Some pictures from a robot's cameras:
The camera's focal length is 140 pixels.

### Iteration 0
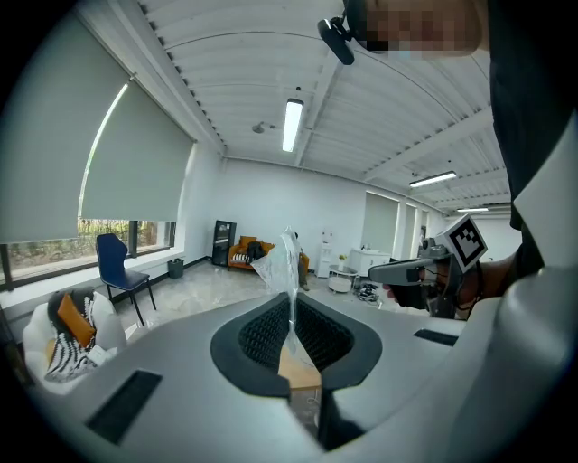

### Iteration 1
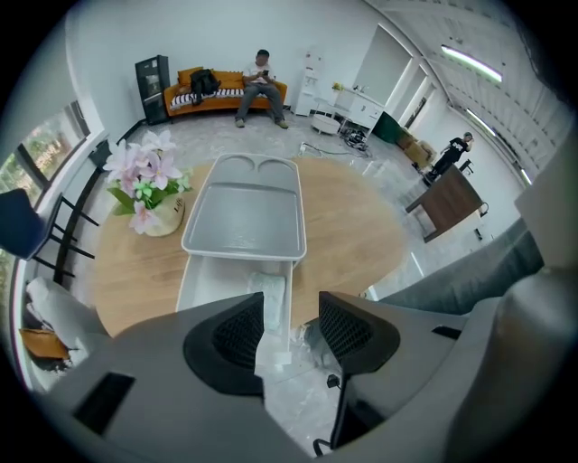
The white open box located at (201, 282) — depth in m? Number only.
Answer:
0.23
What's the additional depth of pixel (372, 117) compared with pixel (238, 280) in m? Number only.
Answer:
2.14
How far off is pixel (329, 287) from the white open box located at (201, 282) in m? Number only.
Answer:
0.28
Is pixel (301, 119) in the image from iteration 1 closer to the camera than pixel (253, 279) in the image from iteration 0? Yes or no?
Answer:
Yes
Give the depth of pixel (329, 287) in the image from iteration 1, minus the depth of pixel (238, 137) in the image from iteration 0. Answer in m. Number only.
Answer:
-2.37
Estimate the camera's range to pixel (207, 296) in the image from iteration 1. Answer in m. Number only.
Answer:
0.23
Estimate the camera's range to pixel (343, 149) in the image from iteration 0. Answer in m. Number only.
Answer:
2.64
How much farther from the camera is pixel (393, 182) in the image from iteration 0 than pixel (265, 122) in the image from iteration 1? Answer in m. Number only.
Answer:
1.83
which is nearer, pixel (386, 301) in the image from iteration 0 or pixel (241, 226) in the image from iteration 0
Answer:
pixel (386, 301) in the image from iteration 0
